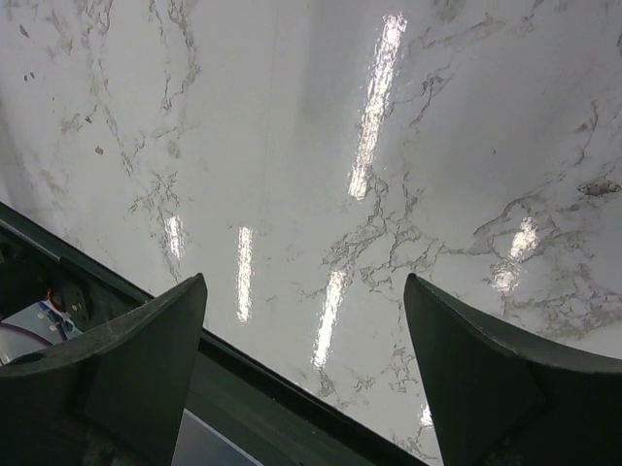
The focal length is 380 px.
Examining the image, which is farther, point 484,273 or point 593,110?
point 484,273

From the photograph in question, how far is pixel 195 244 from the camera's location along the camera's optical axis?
302mm

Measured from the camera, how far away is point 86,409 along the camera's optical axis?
0.231ft

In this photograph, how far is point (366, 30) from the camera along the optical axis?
0.169 metres

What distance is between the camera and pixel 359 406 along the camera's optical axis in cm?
28.6

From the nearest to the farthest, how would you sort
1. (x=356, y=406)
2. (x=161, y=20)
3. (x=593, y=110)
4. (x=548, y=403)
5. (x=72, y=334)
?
1. (x=548, y=403)
2. (x=593, y=110)
3. (x=161, y=20)
4. (x=356, y=406)
5. (x=72, y=334)

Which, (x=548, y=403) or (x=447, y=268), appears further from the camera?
(x=447, y=268)

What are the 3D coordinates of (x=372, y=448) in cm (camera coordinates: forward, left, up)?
(30.5, -5.1, -17.3)

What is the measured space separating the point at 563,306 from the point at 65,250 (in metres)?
0.478

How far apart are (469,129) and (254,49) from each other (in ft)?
0.389

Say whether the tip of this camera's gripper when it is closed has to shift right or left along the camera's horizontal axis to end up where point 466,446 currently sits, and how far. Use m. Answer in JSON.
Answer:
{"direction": "right", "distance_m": 0.041}

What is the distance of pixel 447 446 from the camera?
0.107 m

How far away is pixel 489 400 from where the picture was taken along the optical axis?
8.2cm

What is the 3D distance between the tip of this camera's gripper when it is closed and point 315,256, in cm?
9.5

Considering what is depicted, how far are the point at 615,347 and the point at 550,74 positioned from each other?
0.127 meters

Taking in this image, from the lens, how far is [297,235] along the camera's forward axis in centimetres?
24.3

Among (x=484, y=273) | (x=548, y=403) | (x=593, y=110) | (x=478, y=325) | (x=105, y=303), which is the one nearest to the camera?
(x=548, y=403)

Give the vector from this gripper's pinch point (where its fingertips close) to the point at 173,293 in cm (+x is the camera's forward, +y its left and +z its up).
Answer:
(-2.5, 4.3, 0.1)

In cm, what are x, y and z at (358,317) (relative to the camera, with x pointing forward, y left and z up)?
(24.7, -3.2, -5.5)

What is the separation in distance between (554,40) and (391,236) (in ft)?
0.364

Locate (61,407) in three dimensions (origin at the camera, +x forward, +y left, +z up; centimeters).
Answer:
(6.4, 4.2, -2.9)

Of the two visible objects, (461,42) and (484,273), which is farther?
(484,273)

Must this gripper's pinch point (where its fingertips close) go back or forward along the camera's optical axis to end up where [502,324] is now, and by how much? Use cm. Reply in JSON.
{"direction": "back", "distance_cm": 5.3}

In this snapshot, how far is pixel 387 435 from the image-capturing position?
285 mm

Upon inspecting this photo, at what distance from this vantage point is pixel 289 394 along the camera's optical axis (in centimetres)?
33.4

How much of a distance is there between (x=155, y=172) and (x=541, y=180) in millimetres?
254

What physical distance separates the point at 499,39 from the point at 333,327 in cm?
19.2
